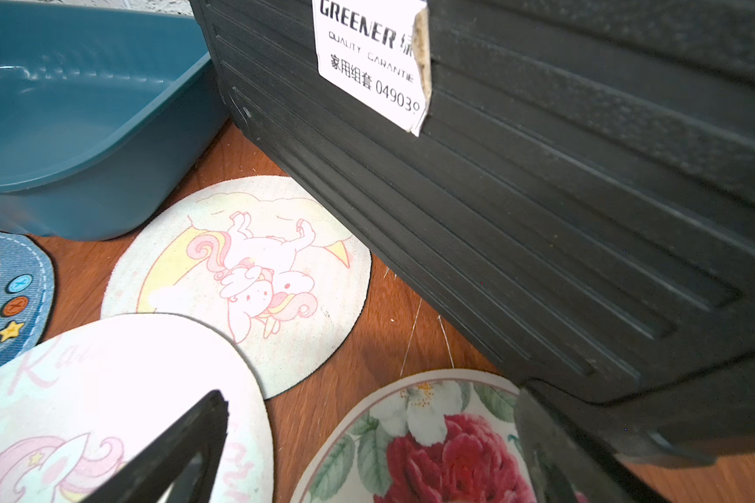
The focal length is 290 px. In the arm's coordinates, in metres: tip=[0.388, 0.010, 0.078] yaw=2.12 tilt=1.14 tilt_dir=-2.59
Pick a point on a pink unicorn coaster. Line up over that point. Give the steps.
Pink unicorn coaster: pixel (247, 260)
Going straight down, the gripper lands at: (374, 436)
Gap right in the picture ≈ -0.092 m
Gap up in the picture ≈ 0.099 m
Picture right, in the arm's axes = (cos(yaw), sin(yaw)) = (cos(2.12), sin(2.12)) = (-0.522, 0.853)
Picture up, in the arm's axes = (-sin(yaw), cos(yaw)) = (-0.853, -0.522)
Move = gap right × picture right + gap up × picture up = -0.092 × (-0.522, 0.853) + 0.099 × (-0.853, -0.522) = (-0.036, -0.130) m
Goal = tip + move = (0.388, 0.010) + (-0.036, -0.130) = (0.352, -0.120) m
Length of the move = √((-0.036)² + (-0.130)²) = 0.135 m
Already lined up (within 0.02 m)? 0.135 ≥ 0.02, so no
